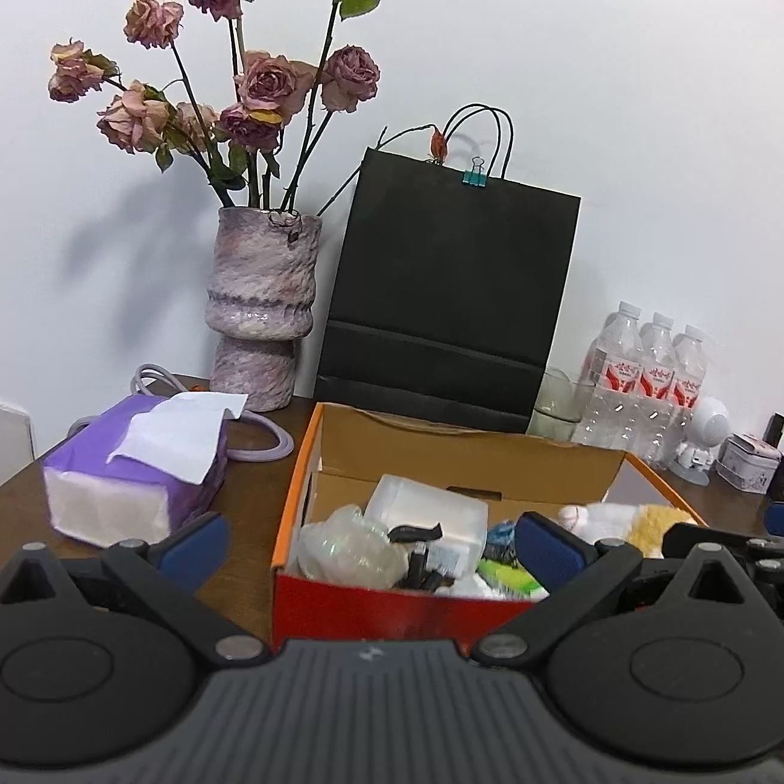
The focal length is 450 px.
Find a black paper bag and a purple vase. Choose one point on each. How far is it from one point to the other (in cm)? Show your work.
Black paper bag: pixel (450, 281), depth ≈ 48.1 cm
Purple vase: pixel (266, 254), depth ≈ 46.6 cm
Difference across the image ≈ 20.5 cm
Depth difference = 48.1 - 46.6 = 1.5 cm
Total distance = √(difference across the image² + depth difference²) = √(20.5² + 1.5²) = 20.6 cm
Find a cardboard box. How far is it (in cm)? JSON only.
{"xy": [520, 474], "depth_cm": 43.2}
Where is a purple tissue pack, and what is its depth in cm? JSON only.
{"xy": [98, 502], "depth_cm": 24.5}
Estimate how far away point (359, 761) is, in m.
0.038
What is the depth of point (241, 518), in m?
0.340
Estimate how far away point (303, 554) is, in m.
0.246
